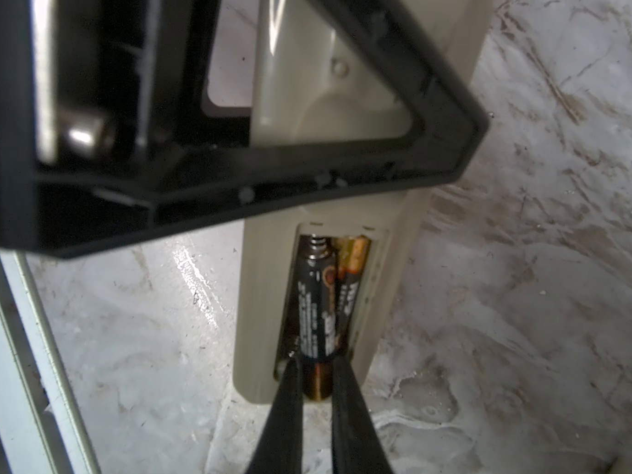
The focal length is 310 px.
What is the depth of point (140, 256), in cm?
17.8
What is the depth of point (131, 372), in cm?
17.2
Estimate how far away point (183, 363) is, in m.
0.173
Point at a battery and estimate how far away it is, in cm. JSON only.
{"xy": [317, 257], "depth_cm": 8.3}
